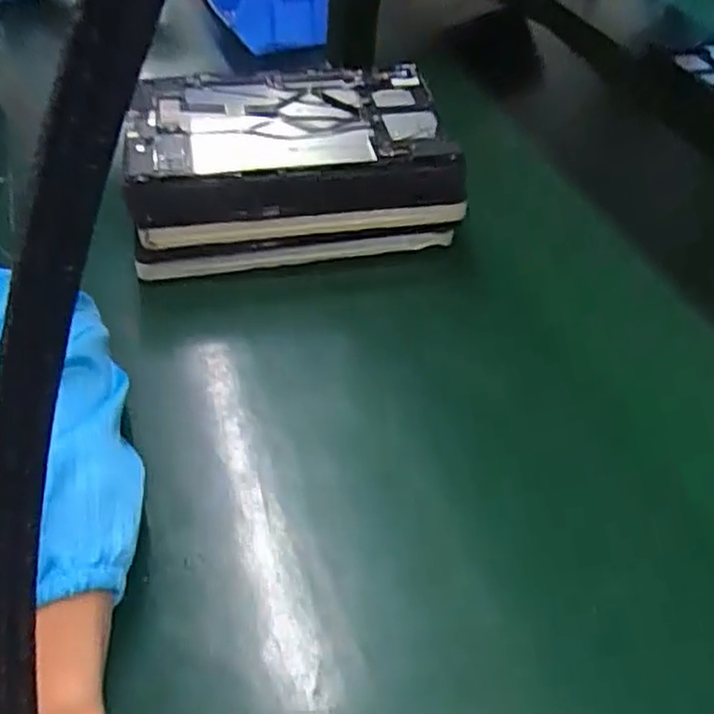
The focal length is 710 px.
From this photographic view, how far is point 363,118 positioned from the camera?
54.9 centimetres

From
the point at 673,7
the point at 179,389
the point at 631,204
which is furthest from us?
the point at 673,7

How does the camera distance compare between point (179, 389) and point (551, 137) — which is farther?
point (551, 137)

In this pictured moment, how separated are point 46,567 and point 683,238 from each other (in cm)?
103.8

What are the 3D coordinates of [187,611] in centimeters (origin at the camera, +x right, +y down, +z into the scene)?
(-8.7, 13.1, 36.4)

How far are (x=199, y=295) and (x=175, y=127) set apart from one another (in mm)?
125

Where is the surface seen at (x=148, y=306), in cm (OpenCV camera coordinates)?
(-16.3, -3.9, 55.1)

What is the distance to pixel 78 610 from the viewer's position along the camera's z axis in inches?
11.83

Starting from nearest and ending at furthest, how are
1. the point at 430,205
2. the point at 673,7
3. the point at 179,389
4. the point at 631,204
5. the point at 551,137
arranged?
the point at 179,389, the point at 430,205, the point at 551,137, the point at 631,204, the point at 673,7

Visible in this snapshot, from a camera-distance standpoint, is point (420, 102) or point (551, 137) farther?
point (551, 137)

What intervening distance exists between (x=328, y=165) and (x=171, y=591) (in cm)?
30.2

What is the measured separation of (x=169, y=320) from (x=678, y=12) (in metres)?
1.232

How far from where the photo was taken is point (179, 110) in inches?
21.34

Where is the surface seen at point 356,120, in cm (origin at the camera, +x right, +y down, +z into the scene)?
(0.0, -18.4, 54.8)

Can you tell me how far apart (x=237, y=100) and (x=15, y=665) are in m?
0.539

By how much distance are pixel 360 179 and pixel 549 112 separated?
0.510 m

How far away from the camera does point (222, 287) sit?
54.9 cm

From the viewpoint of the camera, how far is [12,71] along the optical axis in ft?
2.801

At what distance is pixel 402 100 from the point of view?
0.578 metres

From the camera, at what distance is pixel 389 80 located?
23.05 inches

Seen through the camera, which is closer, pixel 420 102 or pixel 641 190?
pixel 420 102

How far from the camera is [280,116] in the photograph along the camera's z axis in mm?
545

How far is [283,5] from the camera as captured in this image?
0.785 m
